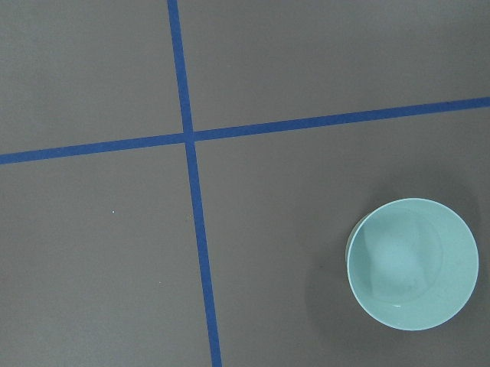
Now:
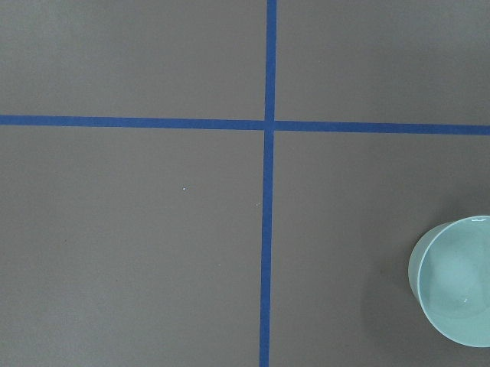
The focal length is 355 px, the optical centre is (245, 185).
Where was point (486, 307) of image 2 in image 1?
[428, 287]
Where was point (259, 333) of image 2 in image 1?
[209, 345]
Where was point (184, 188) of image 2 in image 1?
[112, 211]
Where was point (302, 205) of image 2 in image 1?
[233, 211]
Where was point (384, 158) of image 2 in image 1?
[307, 154]
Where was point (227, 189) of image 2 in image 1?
[156, 206]
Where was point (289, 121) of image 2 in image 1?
[208, 130]
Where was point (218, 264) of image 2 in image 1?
[158, 282]
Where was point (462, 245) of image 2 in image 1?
[396, 229]
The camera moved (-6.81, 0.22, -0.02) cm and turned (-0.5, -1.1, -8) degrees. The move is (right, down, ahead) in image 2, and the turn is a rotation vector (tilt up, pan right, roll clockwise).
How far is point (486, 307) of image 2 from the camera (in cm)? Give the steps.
Match in image 1: (428, 287)
Lens distortion: small
With the camera's turn undone = (428, 287) rotated by (0.5, 1.1, 8) degrees = (420, 310)
Disparity in x = 420 - 486 = -66 px
Pixels from centre = 420 - 245 = 175 px
Depth = (focal length × move right - pixels from centre × move ahead) / disparity = (355 × (-6.81) - 175 × (-0.02)) / (-66) = (-2417.55 - (-3.5)) / (-66) = -2414.05 / (-66) = 36.6 cm
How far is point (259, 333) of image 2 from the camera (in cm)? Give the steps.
Match in image 1: (209, 345)
Lens distortion: small
With the camera's turn undone = (209, 345) rotated by (0.5, 1.1, 8) degrees = (194, 335)
Disparity in x = 194 - 259 = -65 px
Pixels from centre = 194 - 245 = -51 px
Depth = (focal length × move right - pixels from centre × move ahead) / disparity = (355 × (-6.81) - (-51) × (-0.02)) / (-65) = (-2417.55 - 1.02) / (-65) = -2418.57 / (-65) = 37.2 cm
